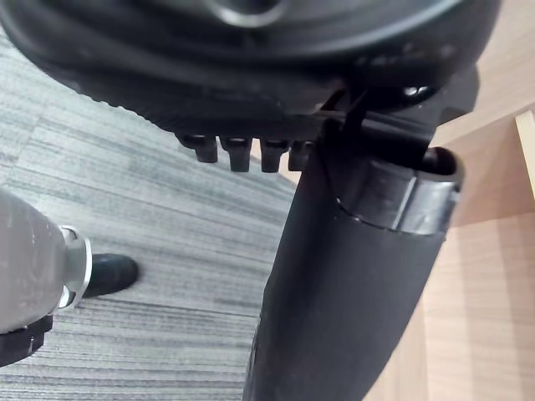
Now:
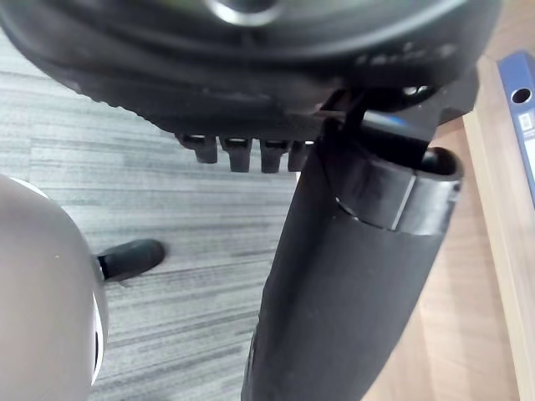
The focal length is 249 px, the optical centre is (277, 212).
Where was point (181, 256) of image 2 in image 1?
[155, 287]
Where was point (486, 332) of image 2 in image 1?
out of view
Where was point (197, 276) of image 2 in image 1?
[166, 316]
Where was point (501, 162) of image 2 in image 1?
out of view
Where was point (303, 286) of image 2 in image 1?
on the gripper
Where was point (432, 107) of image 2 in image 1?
on the gripper
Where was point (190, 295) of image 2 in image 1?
[149, 339]
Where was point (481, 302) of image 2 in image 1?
out of view
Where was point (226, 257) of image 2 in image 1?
[207, 301]
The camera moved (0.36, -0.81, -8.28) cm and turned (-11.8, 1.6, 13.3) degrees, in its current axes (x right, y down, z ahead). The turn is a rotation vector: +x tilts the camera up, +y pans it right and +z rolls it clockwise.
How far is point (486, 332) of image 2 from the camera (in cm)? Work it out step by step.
In image 1: out of view, so can't triangulate
Depth by eye ≈ 61.2 cm
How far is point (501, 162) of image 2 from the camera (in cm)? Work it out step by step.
In image 1: out of view, so can't triangulate
Depth by eye ≈ 35.1 cm
